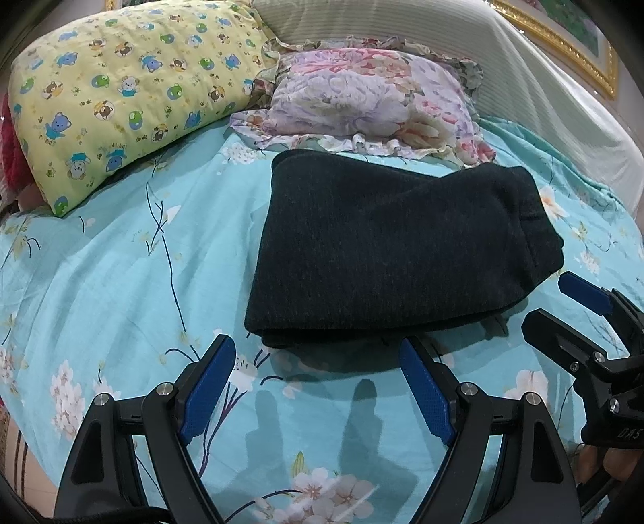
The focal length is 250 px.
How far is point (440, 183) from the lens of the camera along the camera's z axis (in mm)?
153

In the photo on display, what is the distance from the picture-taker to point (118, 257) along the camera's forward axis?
186 mm

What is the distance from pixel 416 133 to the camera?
33.3 cm

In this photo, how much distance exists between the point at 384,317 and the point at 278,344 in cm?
5.7

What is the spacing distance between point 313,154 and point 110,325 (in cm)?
21.5

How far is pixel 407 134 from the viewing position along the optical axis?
1.105 ft

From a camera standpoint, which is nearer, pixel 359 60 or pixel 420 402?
pixel 420 402

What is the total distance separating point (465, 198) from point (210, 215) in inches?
8.89

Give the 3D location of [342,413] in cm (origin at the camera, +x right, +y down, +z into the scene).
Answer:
(1.5, 8.1, 12.5)

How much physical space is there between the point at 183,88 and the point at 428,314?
404 mm

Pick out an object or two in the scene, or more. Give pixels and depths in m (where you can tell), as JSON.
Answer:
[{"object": "floral ruffled pillow", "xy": [362, 96], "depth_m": 0.316}, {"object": "turquoise floral bedsheet", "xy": [120, 282], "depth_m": 0.170}, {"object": "yellow bear-print pillow", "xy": [133, 93]}, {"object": "pale striped headboard cushion", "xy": [442, 36]}]

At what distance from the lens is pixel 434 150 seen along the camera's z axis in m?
0.319

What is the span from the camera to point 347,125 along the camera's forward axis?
0.340 meters

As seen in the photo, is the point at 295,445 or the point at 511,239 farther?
the point at 511,239

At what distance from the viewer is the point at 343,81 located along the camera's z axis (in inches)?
12.62

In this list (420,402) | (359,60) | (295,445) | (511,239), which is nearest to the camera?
(420,402)

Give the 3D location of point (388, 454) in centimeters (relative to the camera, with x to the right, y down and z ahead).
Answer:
(4.0, 10.3, 10.6)

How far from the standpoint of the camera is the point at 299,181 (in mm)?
160
